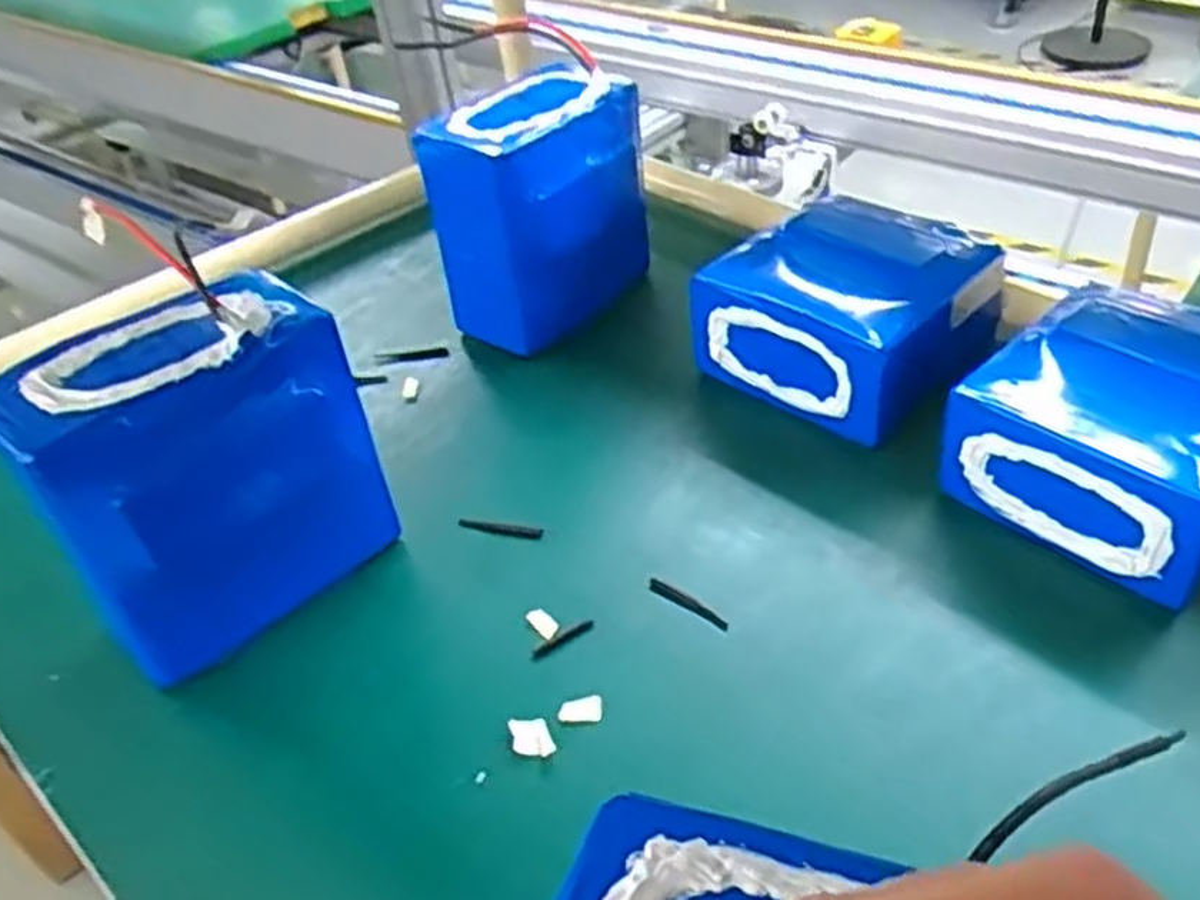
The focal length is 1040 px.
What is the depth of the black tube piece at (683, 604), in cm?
54.1
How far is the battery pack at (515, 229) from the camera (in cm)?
72.6
